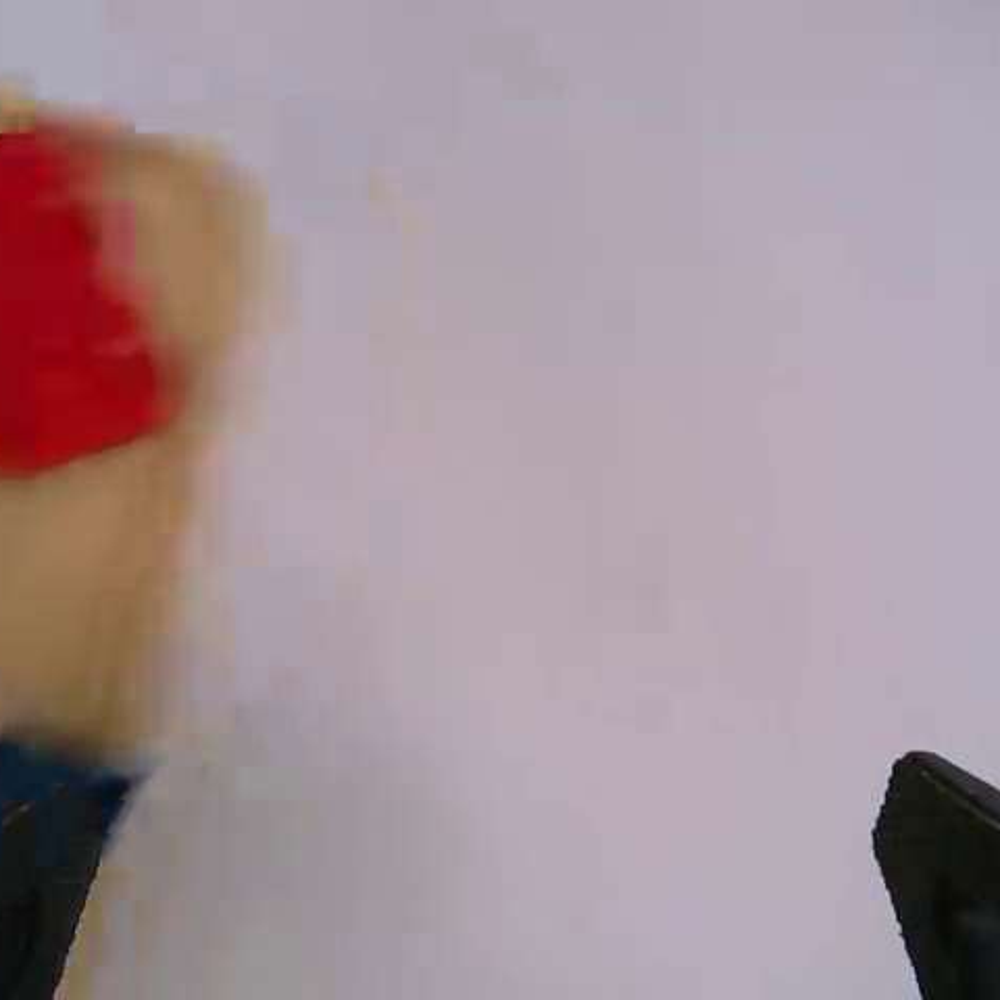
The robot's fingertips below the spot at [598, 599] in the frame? yes
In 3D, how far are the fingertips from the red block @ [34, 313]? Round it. 8 in
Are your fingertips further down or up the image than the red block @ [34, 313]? down
